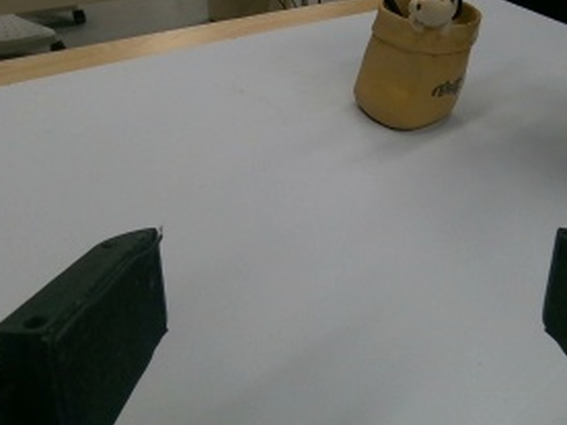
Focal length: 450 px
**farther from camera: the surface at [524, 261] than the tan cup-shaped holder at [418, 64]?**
no

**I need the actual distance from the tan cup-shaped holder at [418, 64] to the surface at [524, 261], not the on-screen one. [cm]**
approximately 14.8 cm

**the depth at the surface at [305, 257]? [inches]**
approximately 9.4 in

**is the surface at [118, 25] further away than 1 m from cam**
yes

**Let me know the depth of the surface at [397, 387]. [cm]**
approximately 18.6 cm

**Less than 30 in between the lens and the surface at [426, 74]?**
yes

